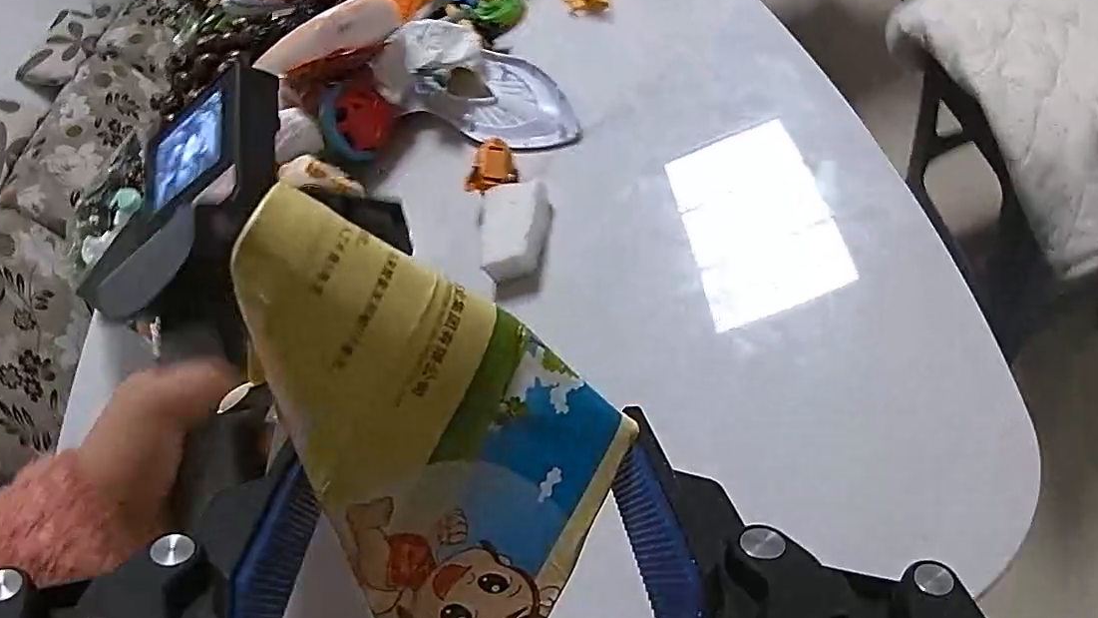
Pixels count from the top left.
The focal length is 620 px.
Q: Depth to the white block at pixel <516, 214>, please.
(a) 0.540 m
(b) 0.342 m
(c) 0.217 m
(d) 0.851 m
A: (b)
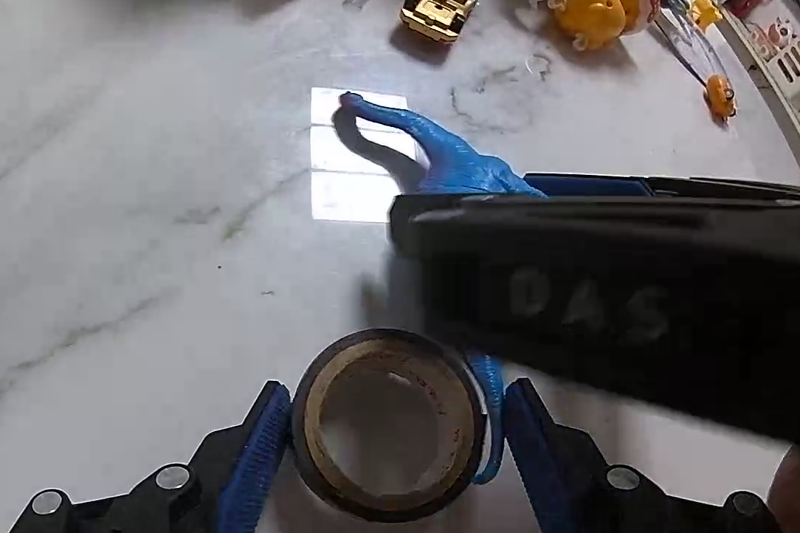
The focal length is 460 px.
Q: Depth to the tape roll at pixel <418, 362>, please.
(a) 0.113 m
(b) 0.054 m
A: (a)
